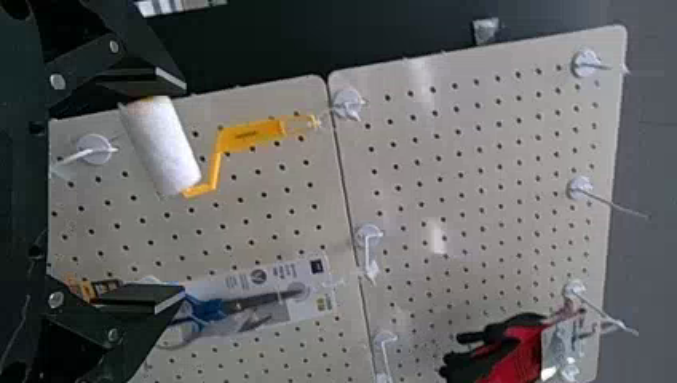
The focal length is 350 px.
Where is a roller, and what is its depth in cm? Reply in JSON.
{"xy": [150, 123], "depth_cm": 27.7}
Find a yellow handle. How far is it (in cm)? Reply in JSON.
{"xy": [243, 136], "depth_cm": 31.8}
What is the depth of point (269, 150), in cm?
40.8
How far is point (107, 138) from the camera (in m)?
0.375
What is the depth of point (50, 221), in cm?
38.7
